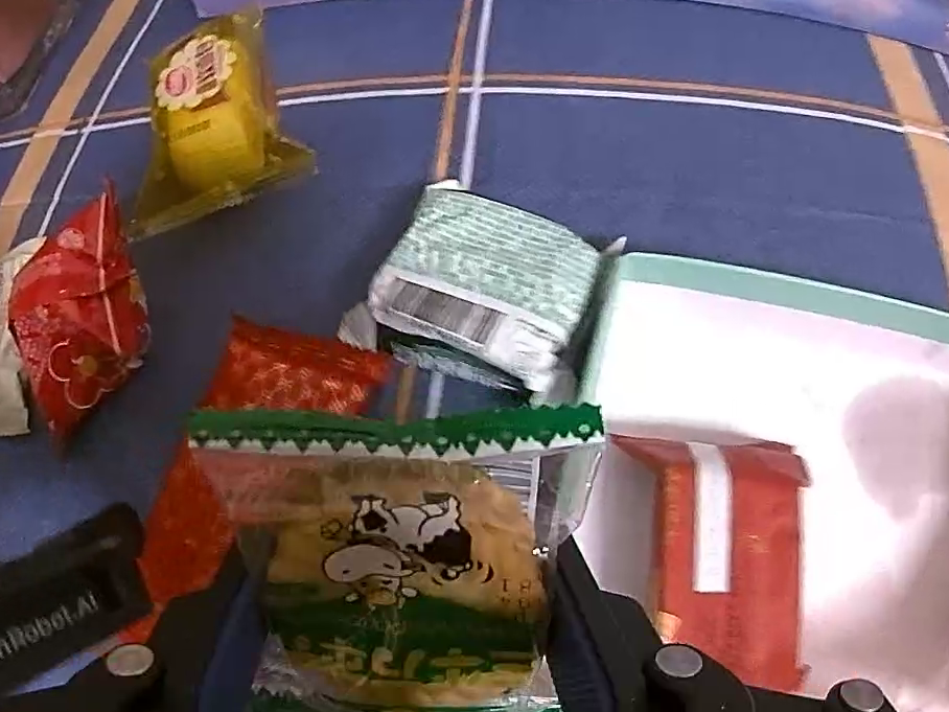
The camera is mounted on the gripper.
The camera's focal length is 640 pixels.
So the gripper opens to 10 cm. Is the green-and-white biscuit packet at (480, 276) narrow enough for it? True or false?
True.
Using the wrist camera's axes, express the position of the green-and-white biscuit packet at (480, 276) relative to the cow packet at (398, 549) as left/right, up/down and forward/back distances. In centimeters, please. Positive means right and up and forward.
2.4, 5.4, 9.0
